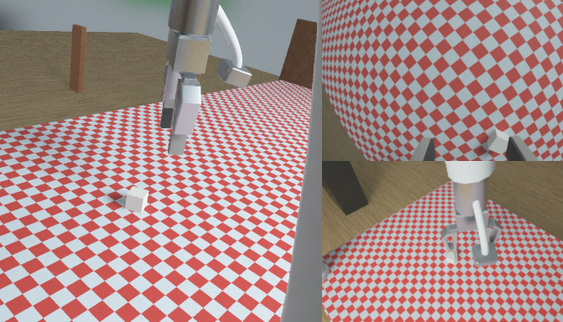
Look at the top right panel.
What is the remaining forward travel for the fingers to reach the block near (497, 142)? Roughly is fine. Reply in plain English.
Moving straight along its axis, the tool tip reaches the level of the block near (497, 142) after 0.07 m.
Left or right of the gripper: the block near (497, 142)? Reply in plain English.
Relative to the gripper, the block near (497, 142) is on the right.
